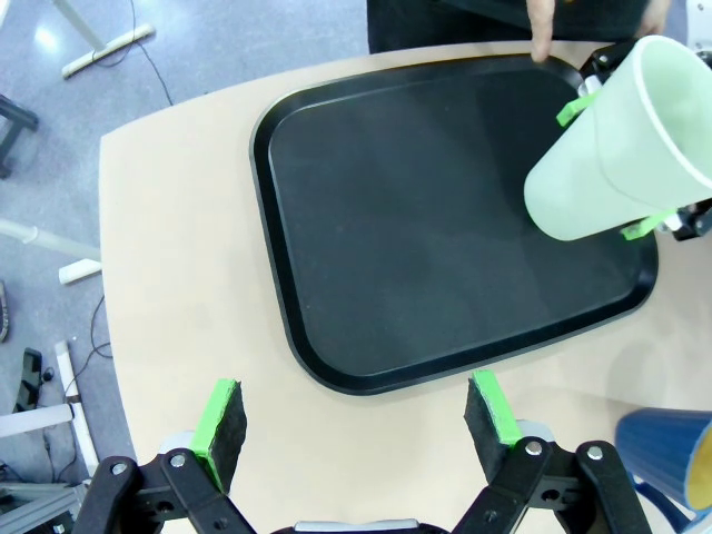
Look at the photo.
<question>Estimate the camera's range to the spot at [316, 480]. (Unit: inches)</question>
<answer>12 inches</answer>
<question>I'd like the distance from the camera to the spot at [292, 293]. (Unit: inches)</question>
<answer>12 inches</answer>
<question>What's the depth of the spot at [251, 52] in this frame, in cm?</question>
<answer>133 centimetres</answer>
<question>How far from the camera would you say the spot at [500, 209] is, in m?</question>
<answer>0.32 metres</answer>
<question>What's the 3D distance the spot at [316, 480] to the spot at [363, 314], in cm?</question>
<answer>14 centimetres</answer>
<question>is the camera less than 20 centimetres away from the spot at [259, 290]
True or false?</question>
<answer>false</answer>
